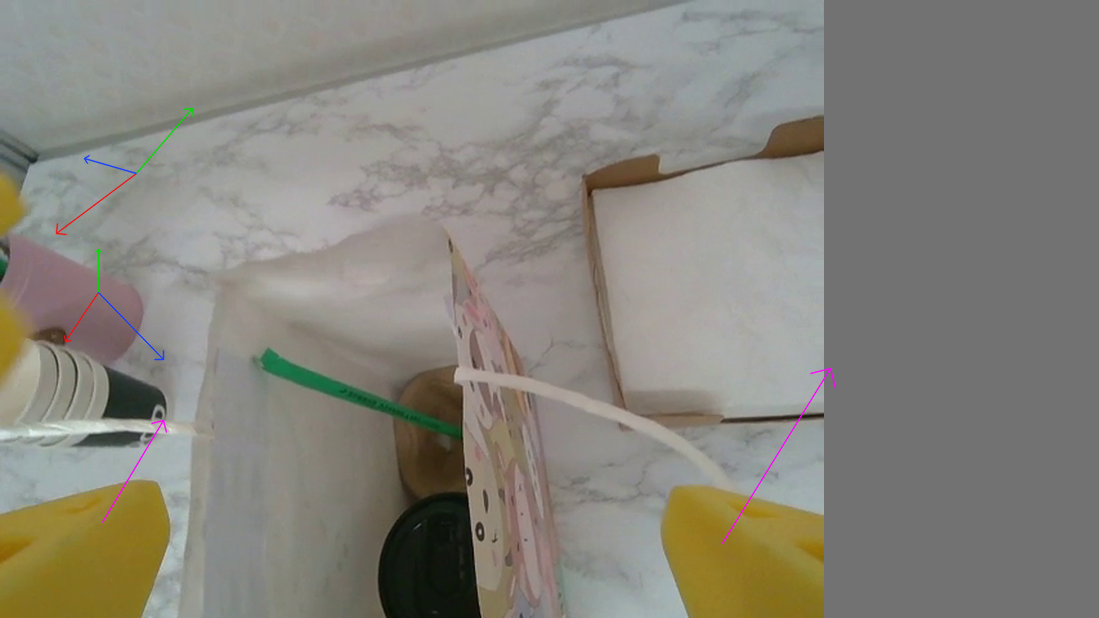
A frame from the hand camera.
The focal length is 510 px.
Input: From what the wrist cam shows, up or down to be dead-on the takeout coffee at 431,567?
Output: down
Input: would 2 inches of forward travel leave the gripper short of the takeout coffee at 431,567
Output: yes
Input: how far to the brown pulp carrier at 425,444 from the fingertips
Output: around 12.8 inches
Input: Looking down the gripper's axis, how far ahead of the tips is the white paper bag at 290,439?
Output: around 5.6 inches
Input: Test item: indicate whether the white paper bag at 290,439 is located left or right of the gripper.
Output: left
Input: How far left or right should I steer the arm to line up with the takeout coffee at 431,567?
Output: 0.4 inches right
